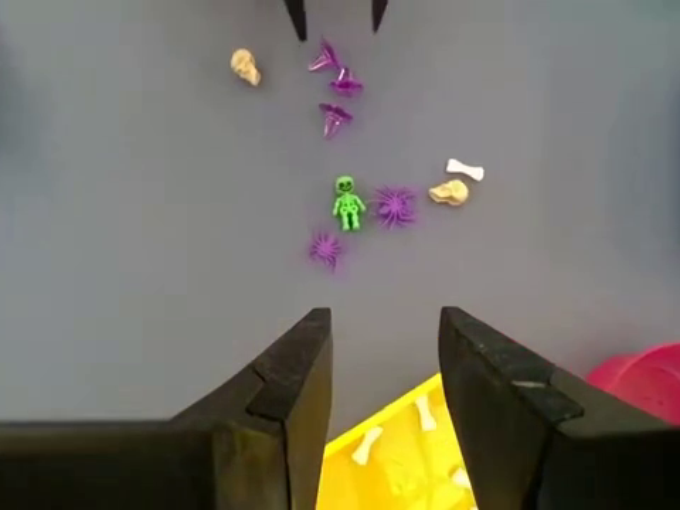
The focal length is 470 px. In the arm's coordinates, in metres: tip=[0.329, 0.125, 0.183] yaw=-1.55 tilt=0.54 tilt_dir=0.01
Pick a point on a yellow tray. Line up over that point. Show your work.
Yellow tray: at (410, 476)
Going straight down, the gripper lands at: (362, 334)
Offset right in the picture ≈ 0.029 m
Offset up in the picture ≈ -0.086 m
Picture right, in the arm's axes = (cos(yaw), sin(yaw)) = (cos(-1.55), sin(-1.55)) = (0.021, -1.000)
Picture up, in the arm's axes = (-sin(yaw), cos(yaw)) = (1.000, 0.021)
Move = offset right × picture right + offset up × picture up = 0.029 × (0.021, -1.000) + (-0.086) × (1.000, 0.021) = (-0.085, -0.031) m
New position = tip + move = (0.329, 0.125) + (-0.085, -0.031) = (0.244, 0.094) m
Distance to move = √((-0.085)² + (-0.031)²) = 0.090 m
Lined up before the move (within 0.02 m)? 0.090 ≥ 0.02, so no
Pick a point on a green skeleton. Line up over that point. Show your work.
Green skeleton: at (350, 207)
Going straight down, the gripper lands at: (362, 334)
Offset right in the picture ≈ -0.007 m
Offset up in the picture ≈ 0.078 m
Picture right, in the arm's axes = (cos(yaw), sin(yaw)) = (cos(-1.55), sin(-1.55)) = (0.021, -1.000)
Picture up, in the arm's axes = (-sin(yaw), cos(yaw)) = (1.000, 0.021)
Move = offset right × picture right + offset up × picture up = -0.007 × (0.021, -1.000) + 0.078 × (1.000, 0.021) = (0.078, 0.009) m
New position = tip + move = (0.329, 0.125) + (0.078, 0.009) = (0.407, 0.134) m
Distance to move = √(0.078² + 0.009²) = 0.079 m
Lined up before the move (within 0.02 m)? 0.079 ≥ 0.02, so no
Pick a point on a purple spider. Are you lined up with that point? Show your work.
Purple spider: at (394, 199)
Going straight down, the gripper lands at: (362, 334)
Offset right in the picture ≈ 0.021 m
Offset up in the picture ≈ 0.086 m
Picture right, in the arm's axes = (cos(yaw), sin(yaw)) = (cos(-1.55), sin(-1.55)) = (0.021, -1.000)
Picture up, in the arm's axes = (-sin(yaw), cos(yaw)) = (1.000, 0.021)
Move = offset right × picture right + offset up × picture up = 0.021 × (0.021, -1.000) + 0.086 × (1.000, 0.021) = (0.086, -0.019) m
New position = tip + move = (0.329, 0.125) + (0.086, -0.019) = (0.415, 0.106) m
Distance to move = √(0.086² + (-0.019)²) = 0.088 m
Lined up (within 0.02 m)? 0.088 ≥ 0.02, so no
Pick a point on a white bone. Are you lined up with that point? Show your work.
White bone: at (456, 167)
Going straight down, the gripper lands at: (362, 334)
Offset right in the picture ≈ 0.063 m
Offset up in the picture ≈ 0.110 m
Picture right, in the arm's axes = (cos(yaw), sin(yaw)) = (cos(-1.55), sin(-1.55)) = (0.021, -1.000)
Picture up, in the arm's axes = (-sin(yaw), cos(yaw)) = (1.000, 0.021)
Move = offset right × picture right + offset up × picture up = 0.063 × (0.021, -1.000) + 0.110 × (1.000, 0.021) = (0.111, -0.061) m
New position = tip + move = (0.329, 0.125) + (0.111, -0.061) = (0.440, 0.064) m
Distance to move = √(0.111² + (-0.061)²) = 0.127 m
Lined up (within 0.02 m)? 0.127 ≥ 0.02, so no
